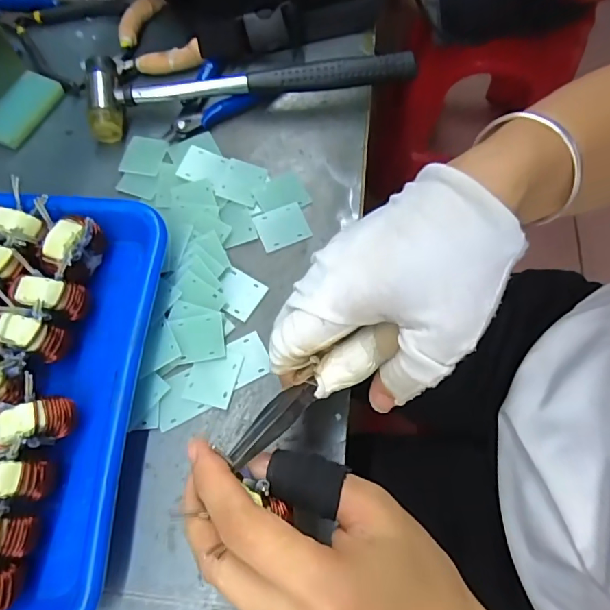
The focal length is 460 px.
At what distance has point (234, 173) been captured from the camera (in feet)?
1.126

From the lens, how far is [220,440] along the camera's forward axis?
0.276 m

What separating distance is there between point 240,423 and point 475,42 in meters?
0.840

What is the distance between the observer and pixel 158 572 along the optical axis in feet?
0.819

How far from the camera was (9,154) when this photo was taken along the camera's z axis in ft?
1.192

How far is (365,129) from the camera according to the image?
14.51 inches

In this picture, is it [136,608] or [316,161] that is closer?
[136,608]

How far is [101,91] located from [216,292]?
182 millimetres

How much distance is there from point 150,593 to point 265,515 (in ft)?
0.404

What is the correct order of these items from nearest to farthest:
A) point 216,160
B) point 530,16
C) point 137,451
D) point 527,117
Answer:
point 527,117 → point 137,451 → point 216,160 → point 530,16

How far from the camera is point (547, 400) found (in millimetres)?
361

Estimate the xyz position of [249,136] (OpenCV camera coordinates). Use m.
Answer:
(-0.043, -0.132, 0.364)

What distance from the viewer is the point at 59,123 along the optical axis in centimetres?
37.2

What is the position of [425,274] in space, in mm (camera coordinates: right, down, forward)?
(49, -12, 190)

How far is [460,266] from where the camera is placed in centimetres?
19.0

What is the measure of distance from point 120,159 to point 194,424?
21.3cm

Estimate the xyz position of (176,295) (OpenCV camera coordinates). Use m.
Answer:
(-0.084, -0.007, 0.304)

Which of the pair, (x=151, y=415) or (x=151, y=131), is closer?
(x=151, y=415)

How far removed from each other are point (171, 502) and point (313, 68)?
31.5cm

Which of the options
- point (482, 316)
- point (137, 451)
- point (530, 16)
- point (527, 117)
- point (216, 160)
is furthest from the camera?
point (530, 16)

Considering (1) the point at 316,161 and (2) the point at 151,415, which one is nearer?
(2) the point at 151,415

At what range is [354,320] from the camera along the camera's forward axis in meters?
0.200
